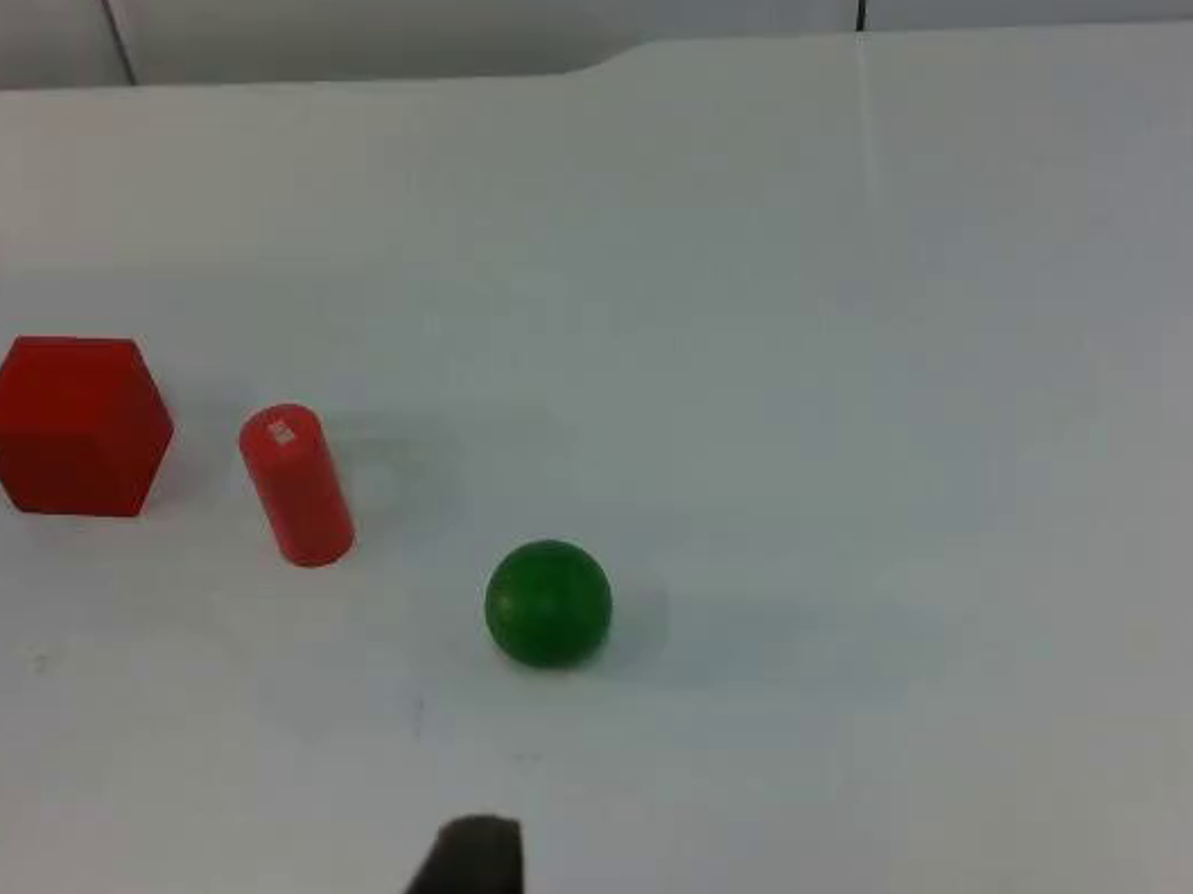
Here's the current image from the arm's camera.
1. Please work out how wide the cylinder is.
I'd say 3.0 cm.
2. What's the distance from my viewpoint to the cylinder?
Estimated at 48.0 cm.
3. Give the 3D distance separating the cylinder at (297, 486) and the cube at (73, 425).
Roughly 9.0 cm.
